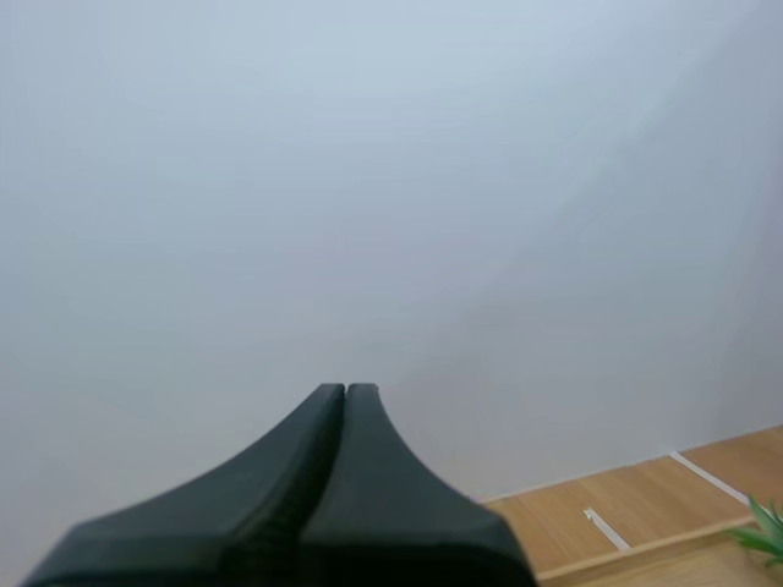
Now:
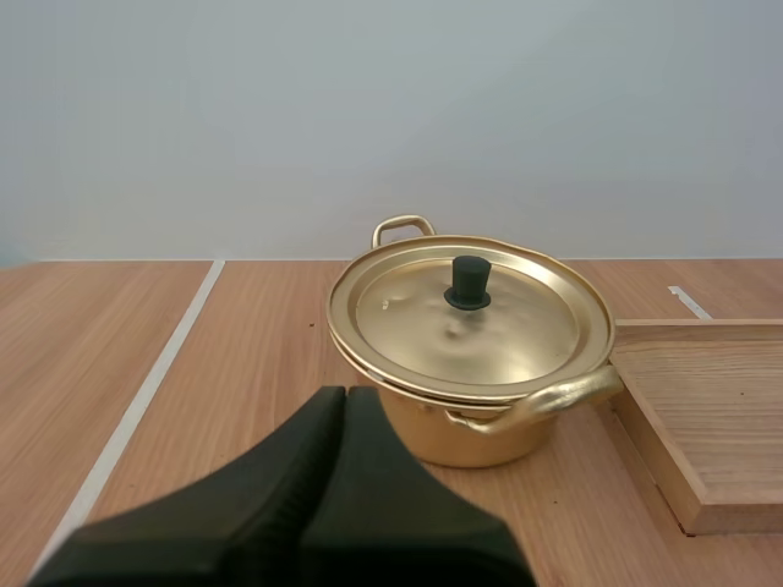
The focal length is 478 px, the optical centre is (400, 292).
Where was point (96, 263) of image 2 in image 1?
out of view
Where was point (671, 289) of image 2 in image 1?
[586, 512]
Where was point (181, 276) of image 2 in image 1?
out of view
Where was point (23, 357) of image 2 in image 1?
out of view
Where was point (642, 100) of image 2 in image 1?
[515, 371]
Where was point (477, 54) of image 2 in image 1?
[384, 369]
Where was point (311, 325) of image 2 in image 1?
out of view
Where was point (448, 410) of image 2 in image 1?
out of view
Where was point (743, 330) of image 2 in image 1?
[644, 555]
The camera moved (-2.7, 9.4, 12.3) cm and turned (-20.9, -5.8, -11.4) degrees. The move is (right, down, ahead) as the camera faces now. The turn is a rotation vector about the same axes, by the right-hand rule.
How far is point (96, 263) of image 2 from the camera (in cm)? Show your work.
Same point in image 1: out of view, so can't triangulate
Depth by eye ~ 47.8 cm
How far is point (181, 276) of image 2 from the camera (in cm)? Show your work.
Same point in image 1: out of view, so can't triangulate
Depth by eye ~ 45.8 cm
